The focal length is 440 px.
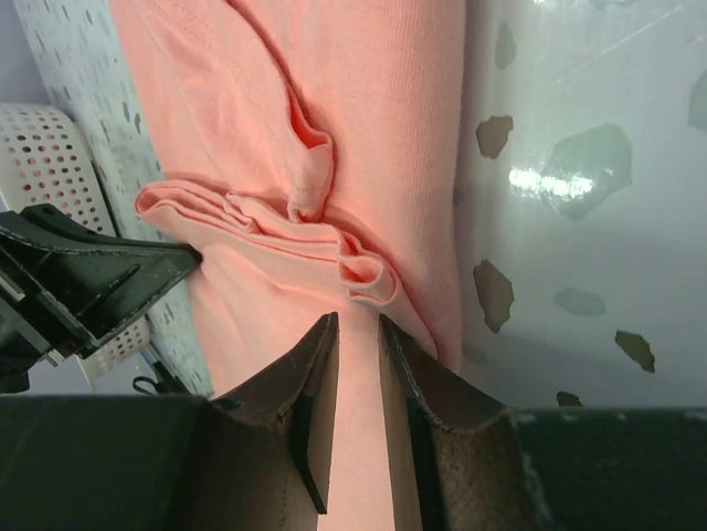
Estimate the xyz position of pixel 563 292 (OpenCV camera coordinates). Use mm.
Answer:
(47, 5, 101)

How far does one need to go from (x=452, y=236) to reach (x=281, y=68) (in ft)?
0.28

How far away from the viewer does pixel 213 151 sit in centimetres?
20.1

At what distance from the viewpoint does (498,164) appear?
10.2 centimetres

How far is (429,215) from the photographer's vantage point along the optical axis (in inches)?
4.69

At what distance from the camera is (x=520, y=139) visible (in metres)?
0.10

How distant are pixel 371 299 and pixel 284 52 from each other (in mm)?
87

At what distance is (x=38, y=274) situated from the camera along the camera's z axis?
0.27 m

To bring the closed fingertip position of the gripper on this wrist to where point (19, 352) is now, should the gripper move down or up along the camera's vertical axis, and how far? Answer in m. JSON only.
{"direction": "down", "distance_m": 0.034}

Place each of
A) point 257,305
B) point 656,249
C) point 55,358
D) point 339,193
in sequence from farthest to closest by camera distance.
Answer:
1. point 55,358
2. point 257,305
3. point 339,193
4. point 656,249

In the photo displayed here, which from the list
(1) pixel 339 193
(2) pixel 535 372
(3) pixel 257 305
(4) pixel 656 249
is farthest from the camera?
(3) pixel 257 305

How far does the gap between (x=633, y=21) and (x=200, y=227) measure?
20.6 cm

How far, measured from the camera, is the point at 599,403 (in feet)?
0.34

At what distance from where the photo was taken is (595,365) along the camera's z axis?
10.2 centimetres

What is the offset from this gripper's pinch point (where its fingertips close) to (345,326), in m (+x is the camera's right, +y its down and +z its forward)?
(-0.005, 0.003, 0.017)

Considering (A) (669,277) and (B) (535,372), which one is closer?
(A) (669,277)

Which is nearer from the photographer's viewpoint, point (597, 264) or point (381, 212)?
point (597, 264)

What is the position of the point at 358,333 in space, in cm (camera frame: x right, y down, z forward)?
(-0.1, 2.3, 16.2)

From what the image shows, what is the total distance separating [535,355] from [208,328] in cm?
25.2

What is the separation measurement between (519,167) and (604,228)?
2.3 cm

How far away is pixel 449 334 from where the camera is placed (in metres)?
0.13

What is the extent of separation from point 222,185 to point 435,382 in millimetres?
166

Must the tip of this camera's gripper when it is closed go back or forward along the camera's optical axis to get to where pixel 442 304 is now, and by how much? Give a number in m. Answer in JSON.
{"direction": "back", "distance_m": 0.021}

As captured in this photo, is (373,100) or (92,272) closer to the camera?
(373,100)

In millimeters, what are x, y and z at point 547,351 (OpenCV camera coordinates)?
(47, 20, 111)

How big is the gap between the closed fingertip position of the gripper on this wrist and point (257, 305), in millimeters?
92

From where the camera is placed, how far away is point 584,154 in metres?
0.09
